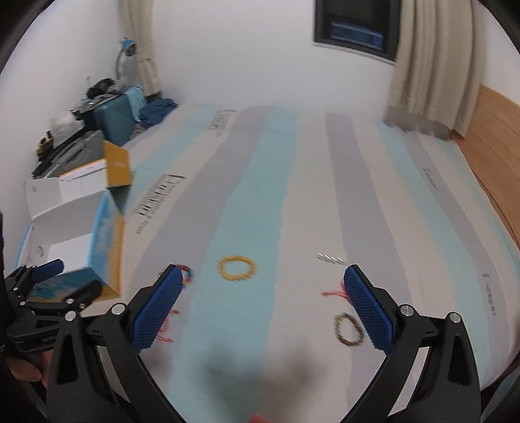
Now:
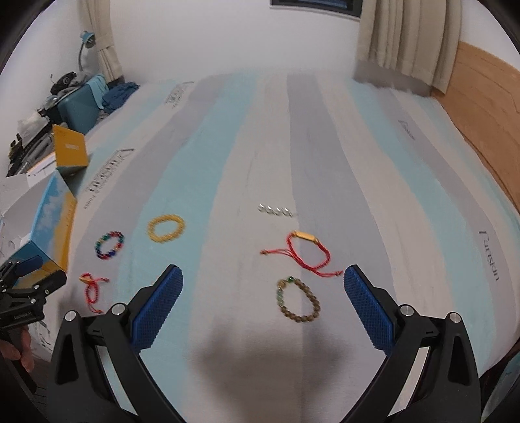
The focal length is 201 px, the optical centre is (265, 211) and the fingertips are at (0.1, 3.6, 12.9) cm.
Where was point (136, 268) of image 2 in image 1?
[209, 303]
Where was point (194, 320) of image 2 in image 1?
[271, 347]
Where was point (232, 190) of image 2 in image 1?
[294, 237]
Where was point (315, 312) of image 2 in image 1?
[360, 339]
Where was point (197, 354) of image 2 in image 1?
[274, 373]
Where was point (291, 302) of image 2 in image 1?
[345, 331]
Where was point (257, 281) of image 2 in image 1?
[320, 316]
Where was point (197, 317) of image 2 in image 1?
[274, 345]
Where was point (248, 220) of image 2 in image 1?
[310, 266]
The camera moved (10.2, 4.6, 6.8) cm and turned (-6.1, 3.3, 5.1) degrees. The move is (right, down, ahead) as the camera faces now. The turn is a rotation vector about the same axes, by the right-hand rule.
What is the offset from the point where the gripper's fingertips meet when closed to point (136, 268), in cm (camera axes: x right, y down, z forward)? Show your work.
Match in image 1: (209, 303)
Lens distortion: too large to triangulate
Depth: about 26.3 cm
Right of the camera: about -20.7 cm
Down from the camera: about 9.1 cm
From the fingertips = (right, down, depth) - fingertips = (-20.7, 9.1, 26.3) - (0.1, 3.6, 12.9) = (-20.8, 5.5, 13.4) cm
Between the fingers? no
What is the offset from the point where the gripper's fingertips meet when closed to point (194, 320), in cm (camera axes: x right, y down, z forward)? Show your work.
Match in image 1: (271, 347)
Lens distortion: too large to triangulate
Depth: about 22.3 cm
Right of the camera: about -9.3 cm
Down from the camera: about 14.2 cm
From the fingertips = (right, down, depth) - fingertips = (-9.3, 14.2, 22.3) - (0.1, 3.6, 12.9) = (-9.4, 10.6, 9.4) cm
Between the fingers? no
